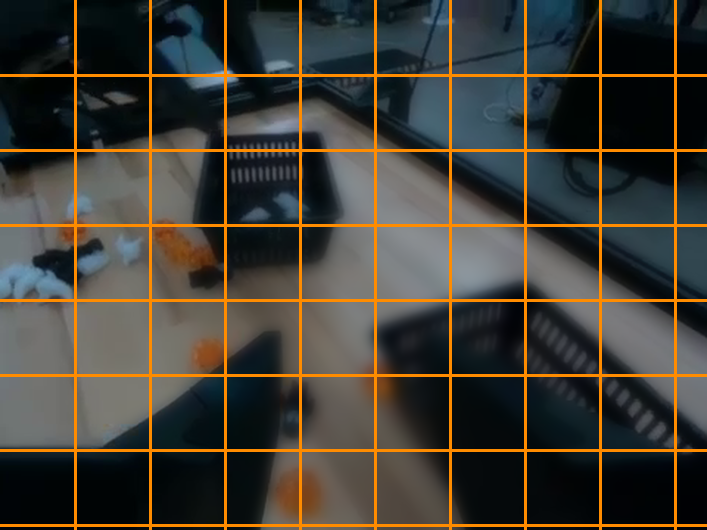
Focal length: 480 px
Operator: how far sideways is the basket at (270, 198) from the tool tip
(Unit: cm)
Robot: 4.9 left
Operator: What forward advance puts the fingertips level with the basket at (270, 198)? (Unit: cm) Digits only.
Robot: 36.2
